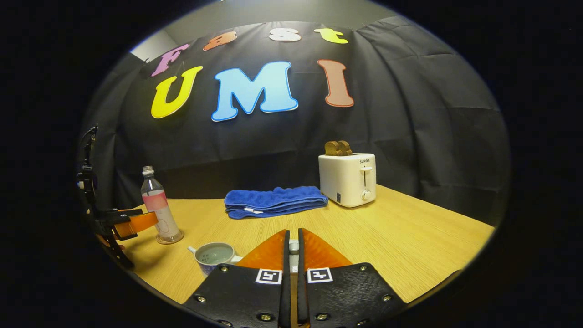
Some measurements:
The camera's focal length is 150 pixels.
Operator: Of the white toaster at (348, 180) and the teapot lid at (294, 246), which sits deeper in the scene?
1. the teapot lid
2. the white toaster
Robot: 2.
Operator: Of the folded blue towel at (273, 200) and point (305, 78), which sits deeper in the scene?
1. point (305, 78)
2. the folded blue towel at (273, 200)
Robot: 1.
Operator: Of point (184, 247) and point (331, 214), which sits deeper in the scene?
1. point (331, 214)
2. point (184, 247)
Robot: 1.
Operator: Of point (227, 220) and point (330, 79), which sits deeper in the scene?
1. point (330, 79)
2. point (227, 220)
Robot: 1.
Operator: How far back from the lens is point (372, 149)?
1. 295 mm
2. 644 mm
Robot: 2.
Operator: 300 mm: is point (278, 131) farther than that from the camera?
1. No
2. Yes
Robot: 2.
Operator: How far would I have to move to get from the white toaster at (348, 180) to the teapot lid at (294, 246) in a straight line?
1. 170 mm
2. 52 mm
3. 308 mm
4. 94 mm
Robot: 3.
